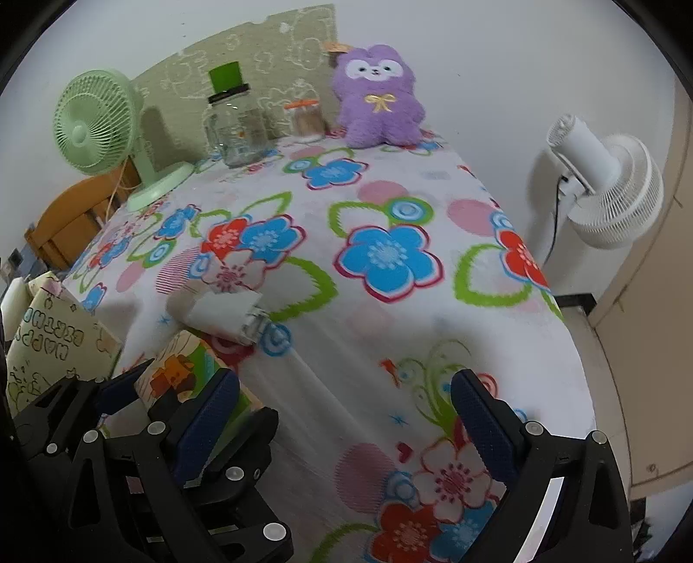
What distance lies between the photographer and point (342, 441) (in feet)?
0.393

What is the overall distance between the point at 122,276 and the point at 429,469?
364 millimetres

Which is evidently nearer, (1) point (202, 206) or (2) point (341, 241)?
(2) point (341, 241)

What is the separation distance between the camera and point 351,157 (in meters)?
0.341

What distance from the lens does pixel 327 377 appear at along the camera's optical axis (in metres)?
0.144

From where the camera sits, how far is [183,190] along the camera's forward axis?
0.381 m

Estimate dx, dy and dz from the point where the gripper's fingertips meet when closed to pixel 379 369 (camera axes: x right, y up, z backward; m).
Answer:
(0.018, -0.004, -0.014)

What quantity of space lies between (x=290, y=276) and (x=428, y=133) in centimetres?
39.0

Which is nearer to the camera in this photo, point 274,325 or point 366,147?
point 274,325

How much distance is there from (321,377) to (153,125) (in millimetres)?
686

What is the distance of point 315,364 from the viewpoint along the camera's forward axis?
0.150 m

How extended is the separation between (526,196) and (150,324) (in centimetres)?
79.2

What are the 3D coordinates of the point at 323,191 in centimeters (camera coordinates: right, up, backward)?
(-2.3, 11.7, -28.0)

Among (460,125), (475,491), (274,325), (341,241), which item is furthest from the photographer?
(460,125)

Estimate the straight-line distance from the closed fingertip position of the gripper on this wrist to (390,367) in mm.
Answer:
28

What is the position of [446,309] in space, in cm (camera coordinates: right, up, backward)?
(6.6, -0.8, -16.2)

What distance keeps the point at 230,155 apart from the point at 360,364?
1.349 ft

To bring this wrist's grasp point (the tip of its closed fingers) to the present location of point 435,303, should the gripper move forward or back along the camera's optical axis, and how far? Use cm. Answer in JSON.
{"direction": "forward", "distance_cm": 3.8}

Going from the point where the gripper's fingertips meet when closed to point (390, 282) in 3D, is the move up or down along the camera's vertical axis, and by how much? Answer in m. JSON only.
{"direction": "up", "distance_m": 0.046}

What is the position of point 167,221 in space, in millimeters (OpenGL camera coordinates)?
(-256, 110, -315)

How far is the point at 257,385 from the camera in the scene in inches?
5.72

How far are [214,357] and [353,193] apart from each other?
21.4 centimetres

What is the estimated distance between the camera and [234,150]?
366 mm

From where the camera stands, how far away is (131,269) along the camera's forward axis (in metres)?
0.252

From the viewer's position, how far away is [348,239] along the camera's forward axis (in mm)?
219

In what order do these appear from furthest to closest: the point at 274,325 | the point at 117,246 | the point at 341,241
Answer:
the point at 117,246, the point at 341,241, the point at 274,325

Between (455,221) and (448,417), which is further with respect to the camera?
(455,221)
